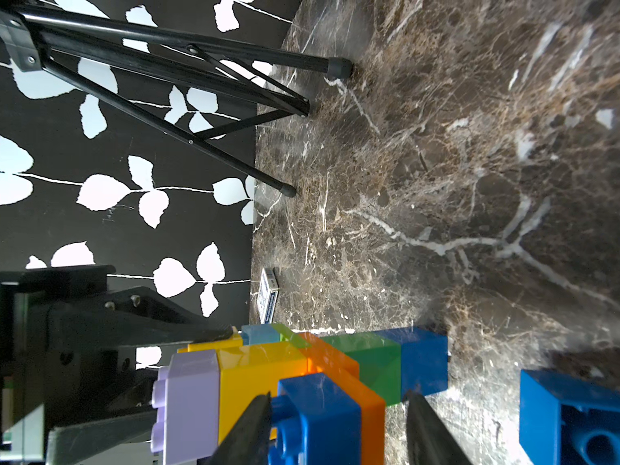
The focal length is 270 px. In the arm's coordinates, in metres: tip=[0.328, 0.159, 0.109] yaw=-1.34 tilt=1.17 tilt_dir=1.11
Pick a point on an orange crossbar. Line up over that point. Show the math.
Orange crossbar: at (369, 420)
Spot straight below the gripper: (336, 405)
Offset right in the picture ≈ 0.010 m
Offset up in the picture ≈ -0.003 m
Picture right, in the arm's axes = (cos(yaw), sin(yaw)) = (cos(-1.34), sin(-1.34)) = (0.229, -0.973)
Picture up, in the arm's axes = (-sin(yaw), cos(yaw)) = (0.973, 0.229)
Move = offset right · picture right + offset up · picture up = 0.010 · (0.229, -0.973) + (-0.003) · (0.973, 0.229) = (-0.001, -0.010) m
Target = tip + move = (0.328, 0.159) + (-0.001, -0.010) = (0.327, 0.149) m
Distance to move = √((-0.001)² + (-0.010)²) = 0.010 m
Lined up to begin with (within 0.02 m)? 0.010 < 0.02, so yes
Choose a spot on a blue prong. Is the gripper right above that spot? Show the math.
Blue prong: at (319, 420)
Spot straight below the gripper: (336, 405)
Offset right in the picture ≈ 0.008 m (measured in the arm's xy plane; from this camera angle, the point appears left of the landing spot)
Offset up in the picture ≈ 0.000 m
Picture right, in the arm's axes = (cos(yaw), sin(yaw)) = (cos(-1.34), sin(-1.34)) = (0.229, -0.973)
Picture up, in the arm's axes = (-sin(yaw), cos(yaw)) = (0.973, 0.229)
Move = offset right · picture right + offset up · picture up = 0.008 · (0.229, -0.973) + 0.000 · (0.973, 0.229) = (0.002, -0.008) m
Target = tip + move = (0.328, 0.159) + (0.002, -0.008) = (0.330, 0.151) m
Distance to move = √(0.002² + (-0.008)²) = 0.008 m
Lined up (within 0.02 m)? 0.008 < 0.02, so yes
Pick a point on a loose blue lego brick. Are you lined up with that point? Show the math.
Loose blue lego brick: at (588, 434)
Spot straight below the gripper: (336, 405)
Offset right in the picture ≈ 0.040 m
Offset up in the picture ≈ -0.009 m
Picture right, in the arm's axes = (cos(yaw), sin(yaw)) = (cos(-1.34), sin(-1.34)) = (0.229, -0.973)
Picture up, in the arm's axes = (-sin(yaw), cos(yaw)) = (0.973, 0.229)
Move = offset right · picture right + offset up · picture up = 0.040 · (0.229, -0.973) + (-0.009) · (0.973, 0.229) = (0.000, -0.041) m
Target = tip + move = (0.328, 0.159) + (0.000, -0.041) = (0.328, 0.118) m
Distance to move = √(0.000² + (-0.041)²) = 0.041 m
Lined up (within 0.02 m)? 0.041 ≥ 0.02, so no
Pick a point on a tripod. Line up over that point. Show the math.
Tripod: at (286, 109)
Spot straight below the gripper: (336, 405)
Offset right in the picture ≈ -0.247 m
Offset up in the picture ≈ 0.276 m
Picture right, in the arm's axes = (cos(yaw), sin(yaw)) = (cos(-1.34), sin(-1.34)) = (0.229, -0.973)
Picture up, in the arm's axes = (-sin(yaw), cos(yaw)) = (0.973, 0.229)
Move = offset right · picture right + offset up · picture up = -0.247 · (0.229, -0.973) + 0.276 · (0.973, 0.229) = (0.212, 0.304) m
Target = tip + move = (0.328, 0.159) + (0.212, 0.304) = (0.540, 0.463) m
Distance to move = √(0.212² + 0.304²) = 0.371 m
Lined up to begin with (within 0.02 m)? 0.371 ≥ 0.02, so no
